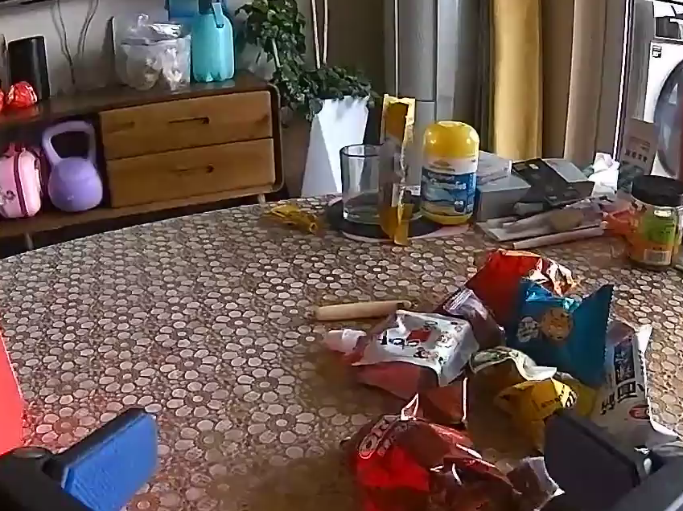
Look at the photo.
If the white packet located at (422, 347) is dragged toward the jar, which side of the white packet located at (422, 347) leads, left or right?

right

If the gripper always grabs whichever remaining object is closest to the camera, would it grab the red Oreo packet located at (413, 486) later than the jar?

no

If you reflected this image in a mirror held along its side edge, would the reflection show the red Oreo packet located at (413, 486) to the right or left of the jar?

right

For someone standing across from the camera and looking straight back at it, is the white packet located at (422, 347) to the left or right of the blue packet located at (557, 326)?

right

